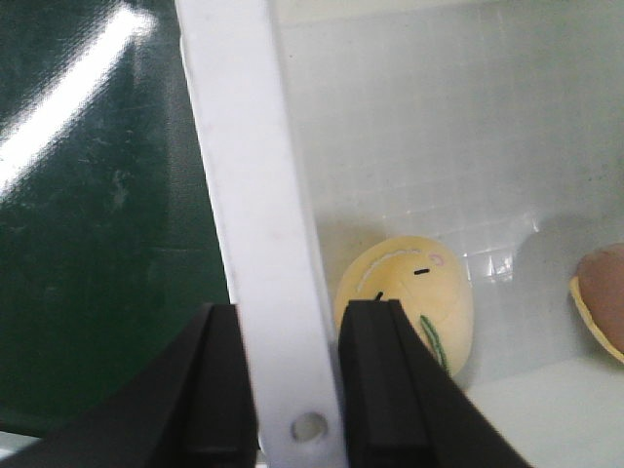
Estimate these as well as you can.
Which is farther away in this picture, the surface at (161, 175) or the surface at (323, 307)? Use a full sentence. Between the surface at (161, 175) and the surface at (323, 307), the object deeper in the scene is the surface at (161, 175).
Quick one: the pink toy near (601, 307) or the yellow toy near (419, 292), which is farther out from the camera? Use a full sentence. For the yellow toy near (419, 292) versus the pink toy near (601, 307), the deeper object is the pink toy.
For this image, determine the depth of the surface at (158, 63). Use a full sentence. The surface at (158, 63) sits 30.0cm from the camera.
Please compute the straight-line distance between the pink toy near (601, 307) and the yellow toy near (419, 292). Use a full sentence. Measured point to point, the pink toy near (601, 307) and the yellow toy near (419, 292) are 13.9cm apart.
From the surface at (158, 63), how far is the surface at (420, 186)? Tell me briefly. Straight-line distance, the surface at (158, 63) to the surface at (420, 186): 18.6cm.
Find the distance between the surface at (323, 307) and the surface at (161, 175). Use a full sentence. The actual distance between the surface at (323, 307) and the surface at (161, 175) is close to 24.3cm.
